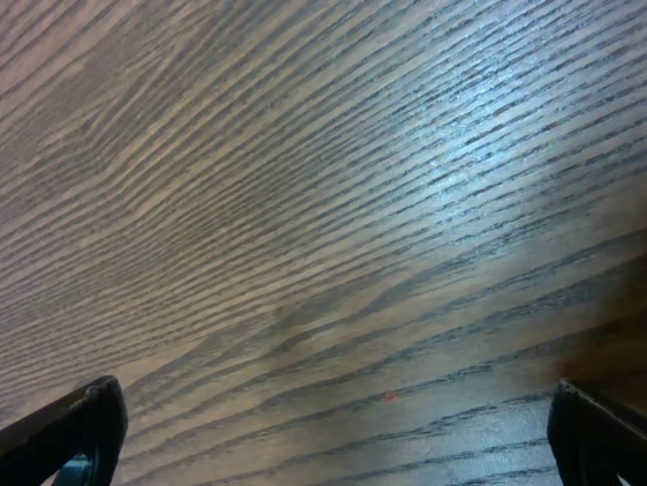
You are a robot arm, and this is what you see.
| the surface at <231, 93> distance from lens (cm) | 13.3 |
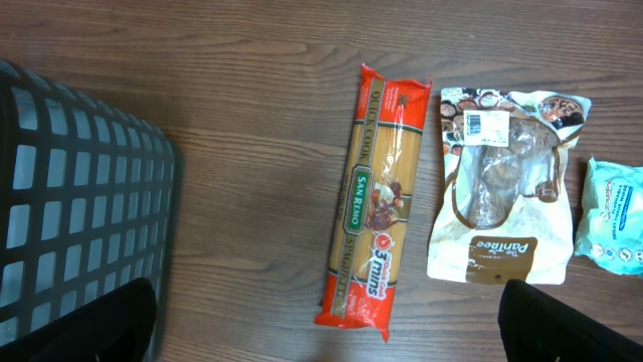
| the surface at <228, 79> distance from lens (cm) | 42.3 |
